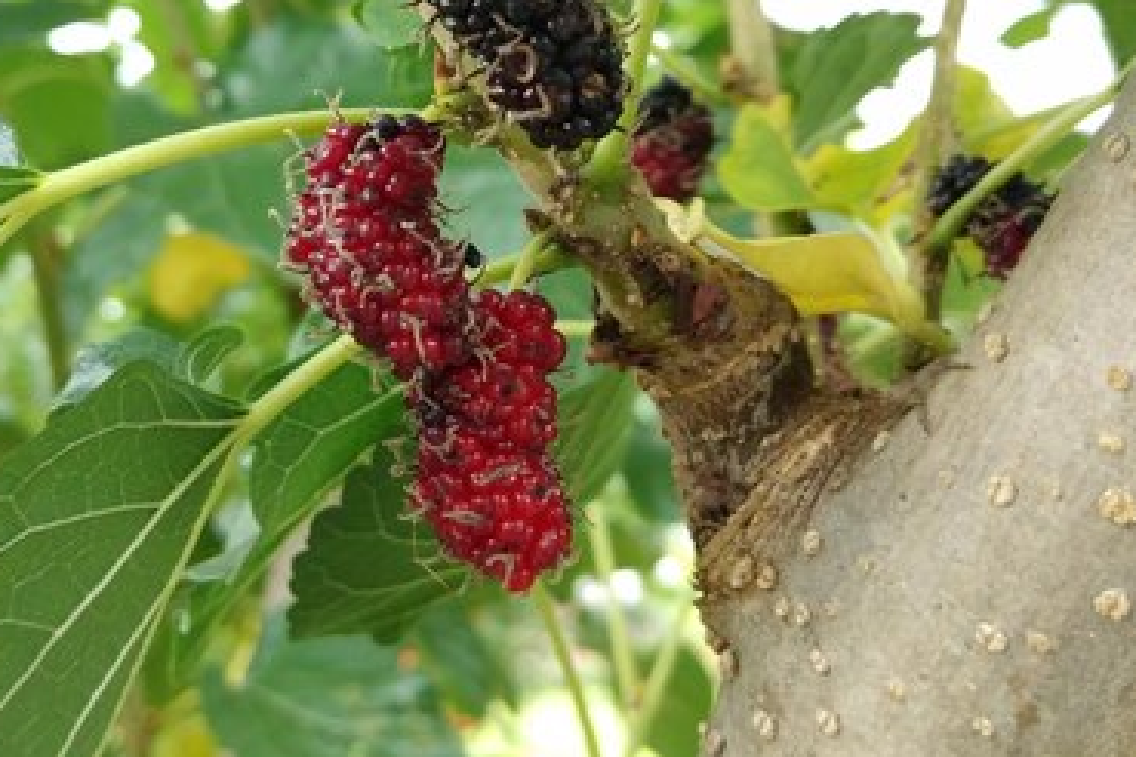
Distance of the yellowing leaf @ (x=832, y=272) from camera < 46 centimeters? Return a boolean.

True

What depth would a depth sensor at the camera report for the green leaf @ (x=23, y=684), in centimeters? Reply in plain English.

The camera is 26.7 centimeters from the green leaf @ (x=23, y=684).

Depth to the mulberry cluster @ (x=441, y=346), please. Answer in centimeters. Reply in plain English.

That's 25.2 centimeters.

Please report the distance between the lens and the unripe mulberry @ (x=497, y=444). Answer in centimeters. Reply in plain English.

Its depth is about 25.6 centimeters.

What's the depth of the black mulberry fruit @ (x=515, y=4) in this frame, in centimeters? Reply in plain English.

The depth is 24.0 centimeters.

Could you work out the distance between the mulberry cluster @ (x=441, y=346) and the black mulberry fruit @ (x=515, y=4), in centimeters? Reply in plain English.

roughly 3.3 centimeters

